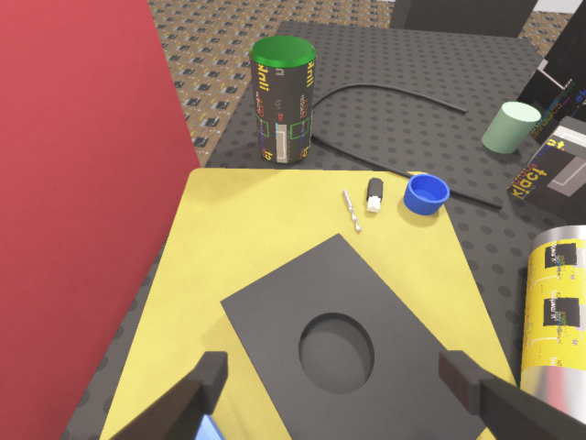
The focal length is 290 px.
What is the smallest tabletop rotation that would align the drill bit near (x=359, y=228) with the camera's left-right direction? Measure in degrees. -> Approximately 80 deg.
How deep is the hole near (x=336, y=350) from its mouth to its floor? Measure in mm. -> Approximately 13 millimetres.
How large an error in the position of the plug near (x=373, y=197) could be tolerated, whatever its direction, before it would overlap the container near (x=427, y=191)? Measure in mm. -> Approximately 23 millimetres.
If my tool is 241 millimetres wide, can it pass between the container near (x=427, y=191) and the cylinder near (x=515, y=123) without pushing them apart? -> No.
